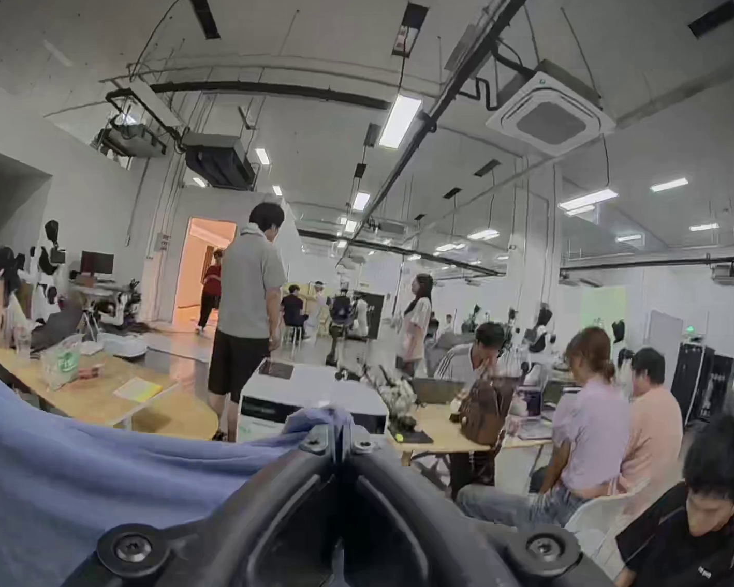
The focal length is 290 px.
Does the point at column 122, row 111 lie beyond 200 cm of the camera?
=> yep
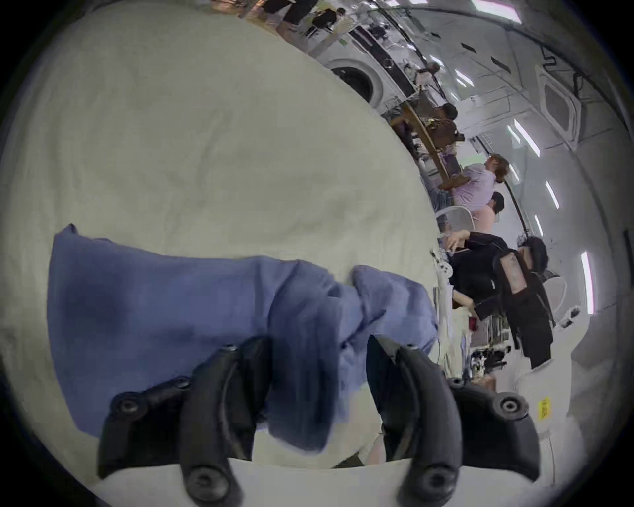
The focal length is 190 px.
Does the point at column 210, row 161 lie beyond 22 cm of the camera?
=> nope
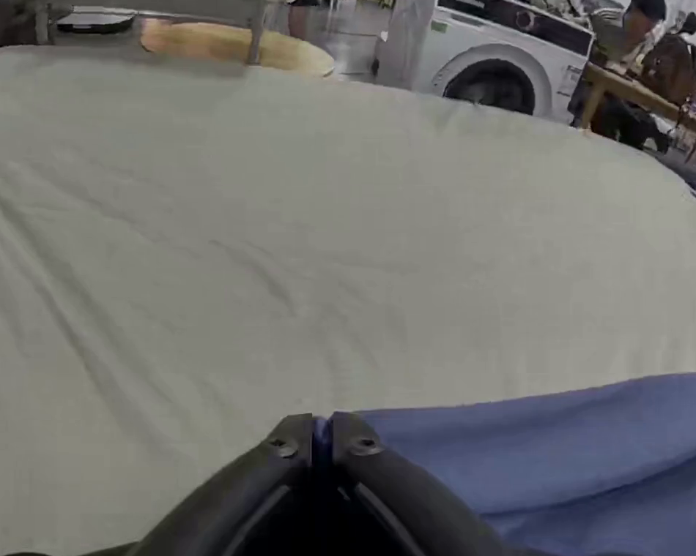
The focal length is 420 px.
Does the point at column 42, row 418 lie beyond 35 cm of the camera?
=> nope
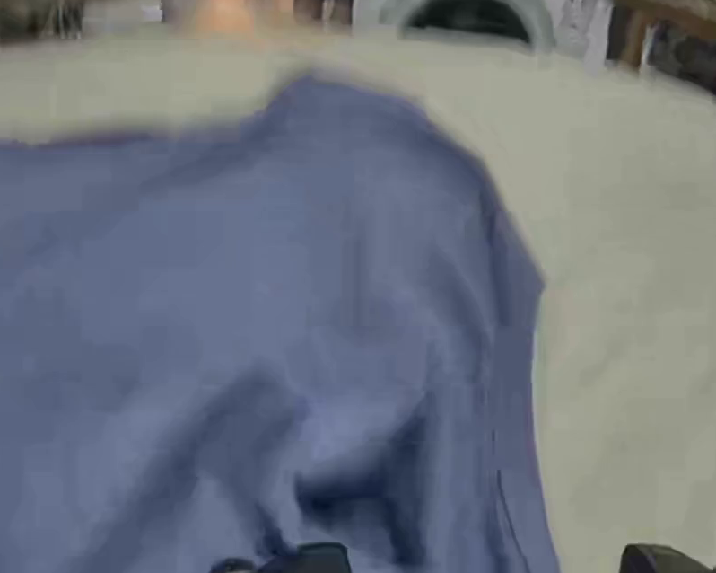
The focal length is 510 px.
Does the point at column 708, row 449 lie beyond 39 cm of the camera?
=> nope
